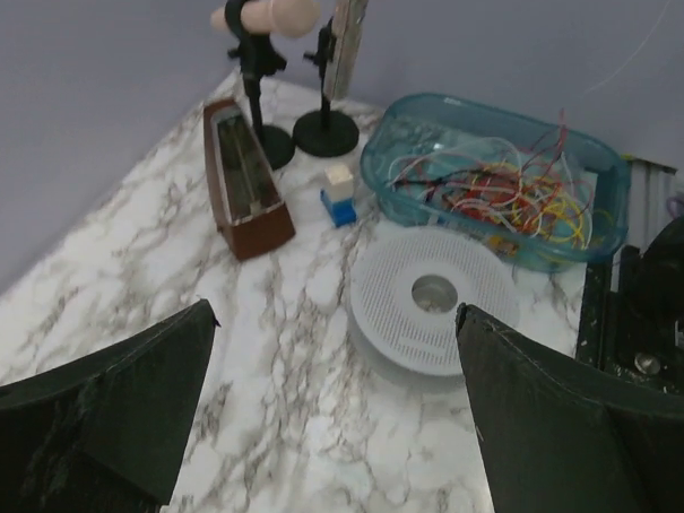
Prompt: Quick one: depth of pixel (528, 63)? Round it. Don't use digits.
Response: seventy centimetres

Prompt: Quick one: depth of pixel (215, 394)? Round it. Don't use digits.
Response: fifty-one centimetres

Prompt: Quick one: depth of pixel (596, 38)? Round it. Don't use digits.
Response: sixty-four centimetres

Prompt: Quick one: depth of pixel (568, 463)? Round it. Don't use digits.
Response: seven centimetres

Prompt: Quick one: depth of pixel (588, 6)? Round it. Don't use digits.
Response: sixty-one centimetres

